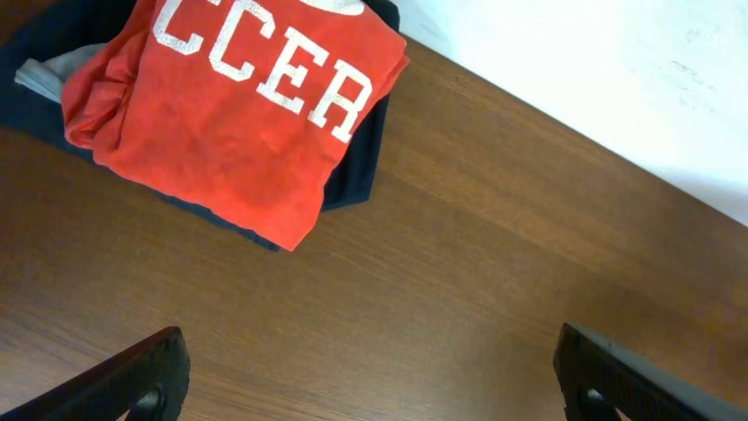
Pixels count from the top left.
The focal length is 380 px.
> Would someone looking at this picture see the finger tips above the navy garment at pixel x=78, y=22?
no
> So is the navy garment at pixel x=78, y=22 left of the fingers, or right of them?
left
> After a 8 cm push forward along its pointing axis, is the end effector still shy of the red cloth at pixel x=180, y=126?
yes
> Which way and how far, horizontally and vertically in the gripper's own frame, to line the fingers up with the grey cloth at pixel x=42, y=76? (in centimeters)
23.6 cm to the left, 4.1 cm up
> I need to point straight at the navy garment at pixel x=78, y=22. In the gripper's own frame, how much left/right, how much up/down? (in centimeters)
23.3 cm to the left, 7.5 cm up
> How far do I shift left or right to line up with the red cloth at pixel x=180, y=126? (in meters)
0.131 m to the left
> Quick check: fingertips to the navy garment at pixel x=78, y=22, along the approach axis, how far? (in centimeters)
25.9 cm
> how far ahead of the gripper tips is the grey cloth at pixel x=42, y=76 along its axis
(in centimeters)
21.0 cm
